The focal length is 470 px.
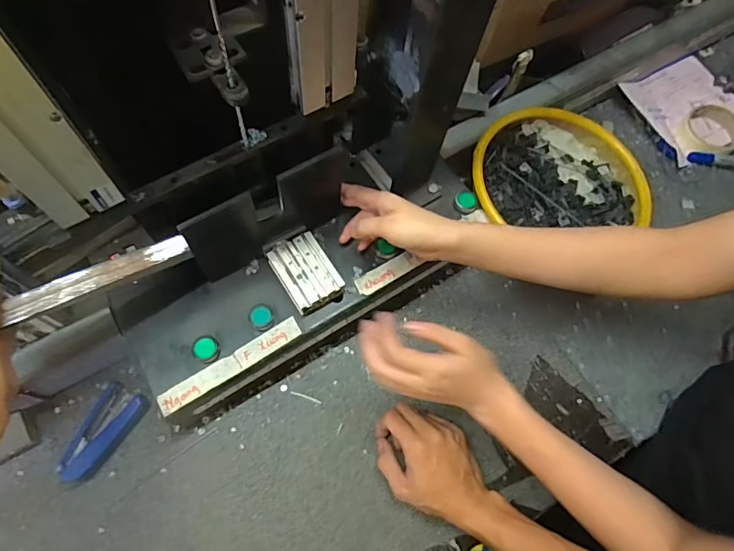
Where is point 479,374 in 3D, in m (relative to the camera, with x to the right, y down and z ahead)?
(0.105, 0.094, 0.452)

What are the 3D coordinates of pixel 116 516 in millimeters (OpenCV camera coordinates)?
(-280, 269, 501)

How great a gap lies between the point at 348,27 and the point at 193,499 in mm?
508

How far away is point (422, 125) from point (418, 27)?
0.351ft

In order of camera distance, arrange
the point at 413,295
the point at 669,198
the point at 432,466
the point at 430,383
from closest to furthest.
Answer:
the point at 430,383, the point at 432,466, the point at 413,295, the point at 669,198

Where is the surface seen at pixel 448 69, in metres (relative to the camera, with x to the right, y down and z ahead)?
(0.070, -0.181, 0.418)

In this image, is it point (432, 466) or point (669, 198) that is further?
point (669, 198)

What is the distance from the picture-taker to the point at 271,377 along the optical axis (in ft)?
1.904

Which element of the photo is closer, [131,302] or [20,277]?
[20,277]

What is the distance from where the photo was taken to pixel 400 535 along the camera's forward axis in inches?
20.54

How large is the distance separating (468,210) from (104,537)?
1.836 feet

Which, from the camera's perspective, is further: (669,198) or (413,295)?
(669,198)

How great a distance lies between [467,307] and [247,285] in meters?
0.292

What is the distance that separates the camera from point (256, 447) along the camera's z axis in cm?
54.3

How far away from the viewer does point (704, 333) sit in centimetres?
65.7

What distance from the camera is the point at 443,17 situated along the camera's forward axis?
0.345 m

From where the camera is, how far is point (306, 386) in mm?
576

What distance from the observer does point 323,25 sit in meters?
0.350

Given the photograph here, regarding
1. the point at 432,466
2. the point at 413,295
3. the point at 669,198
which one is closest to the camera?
the point at 432,466

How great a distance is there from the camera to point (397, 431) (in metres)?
0.520

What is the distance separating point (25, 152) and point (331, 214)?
0.341 meters

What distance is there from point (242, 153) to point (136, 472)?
1.265ft

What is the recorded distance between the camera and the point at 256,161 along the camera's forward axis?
1.580ft
